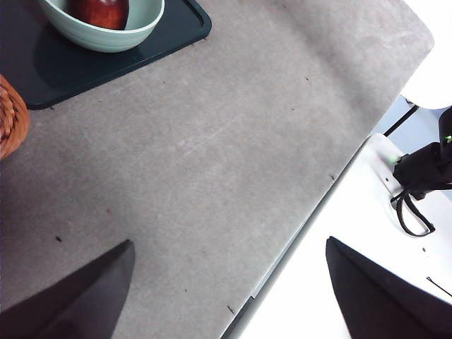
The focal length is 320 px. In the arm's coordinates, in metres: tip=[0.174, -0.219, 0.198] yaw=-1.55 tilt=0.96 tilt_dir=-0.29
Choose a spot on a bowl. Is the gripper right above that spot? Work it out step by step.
Bowl: at (145, 12)
Where the gripper would land: (148, 309)
Gap right in the picture ≈ -0.049 m
Gap up in the picture ≈ 0.289 m
Picture right, in the arm's axes = (cos(yaw), sin(yaw)) = (cos(-1.55), sin(-1.55)) = (0.021, -1.000)
Picture up, in the arm's axes = (-sin(yaw), cos(yaw)) = (1.000, 0.021)
Move = gap right × picture right + gap up × picture up = -0.049 × (0.021, -1.000) + 0.289 × (1.000, 0.021) = (0.288, 0.055) m
Target = tip + move = (0.174, -0.219) + (0.288, 0.055) = (0.462, -0.164) m
Distance to move = √(0.288² + 0.055²) = 0.293 m
Lined up (within 0.02 m)? 0.293 ≥ 0.02, so no
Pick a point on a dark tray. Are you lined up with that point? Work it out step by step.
Dark tray: at (49, 70)
Where the gripper would land: (148, 309)
Gap right in the picture ≈ -0.123 m
Gap up in the picture ≈ 0.204 m
Picture right, in the arm's axes = (cos(yaw), sin(yaw)) = (cos(-1.55), sin(-1.55)) = (0.021, -1.000)
Picture up, in the arm's axes = (-sin(yaw), cos(yaw)) = (1.000, 0.021)
Move = gap right × picture right + gap up × picture up = -0.123 × (0.021, -1.000) + 0.204 × (1.000, 0.021) = (0.201, 0.127) m
Target = tip + move = (0.174, -0.219) + (0.201, 0.127) = (0.375, -0.092) m
Distance to move = √(0.201² + 0.127²) = 0.238 m
Lined up (within 0.02 m)? 0.238 ≥ 0.02, so no
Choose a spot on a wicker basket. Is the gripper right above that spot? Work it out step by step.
Wicker basket: at (15, 118)
Where the gripper would land: (148, 309)
Gap right in the picture ≈ -0.117 m
Gap up in the picture ≈ 0.106 m
Picture right, in the arm's axes = (cos(yaw), sin(yaw)) = (cos(-1.55), sin(-1.55)) = (0.021, -1.000)
Picture up, in the arm's axes = (-sin(yaw), cos(yaw)) = (1.000, 0.021)
Move = gap right × picture right + gap up × picture up = -0.117 × (0.021, -1.000) + 0.106 × (1.000, 0.021) = (0.104, 0.119) m
Target = tip + move = (0.174, -0.219) + (0.104, 0.119) = (0.278, -0.100) m
Distance to move = √(0.104² + 0.119²) = 0.158 m
Lined up (within 0.02 m)? 0.158 ≥ 0.02, so no
